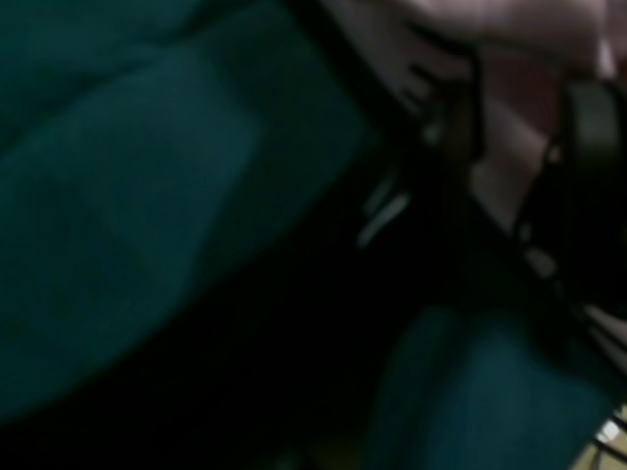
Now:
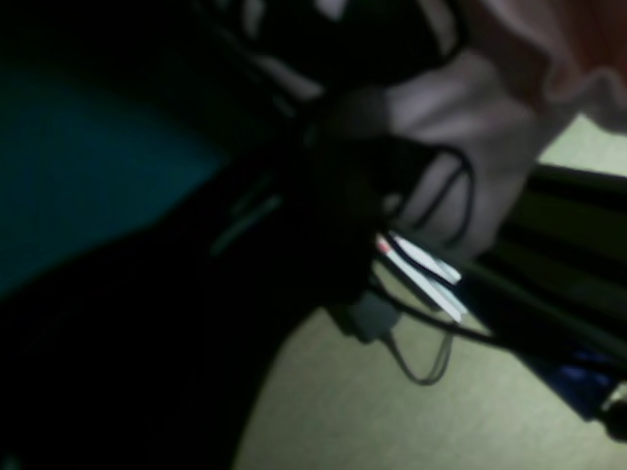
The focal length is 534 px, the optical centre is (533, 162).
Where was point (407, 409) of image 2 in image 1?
out of view
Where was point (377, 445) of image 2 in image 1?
out of view
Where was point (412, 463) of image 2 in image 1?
out of view
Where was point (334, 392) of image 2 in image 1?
out of view
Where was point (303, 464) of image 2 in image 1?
out of view
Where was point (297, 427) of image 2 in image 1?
out of view
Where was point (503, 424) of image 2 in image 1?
out of view
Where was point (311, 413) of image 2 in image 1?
out of view
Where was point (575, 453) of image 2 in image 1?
out of view
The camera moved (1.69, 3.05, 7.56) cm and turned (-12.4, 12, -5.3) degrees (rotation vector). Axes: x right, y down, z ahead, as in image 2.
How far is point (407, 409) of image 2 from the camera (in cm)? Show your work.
In image 1: out of view, so can't triangulate
Depth ≈ 86.6 cm
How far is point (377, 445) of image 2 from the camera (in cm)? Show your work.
In image 1: out of view, so can't triangulate
Depth ≈ 84.4 cm
